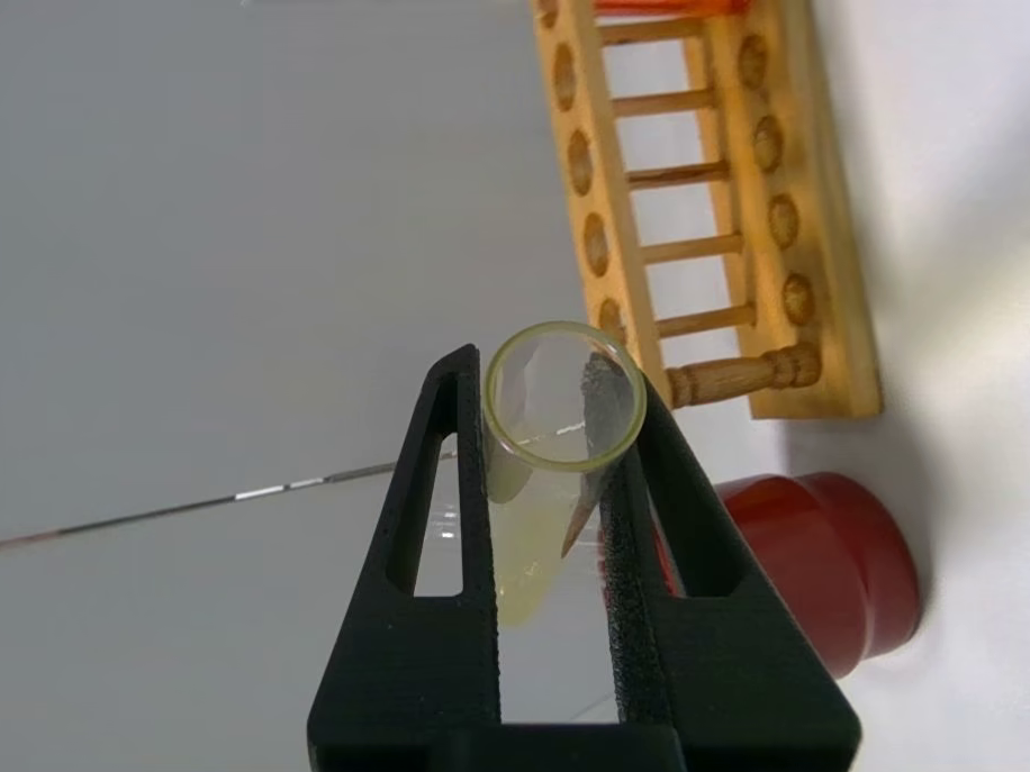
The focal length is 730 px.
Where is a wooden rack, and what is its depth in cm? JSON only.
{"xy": [756, 97], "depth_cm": 26.5}
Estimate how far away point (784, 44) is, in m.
0.249
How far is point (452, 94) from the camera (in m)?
0.446
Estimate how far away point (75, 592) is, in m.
0.397
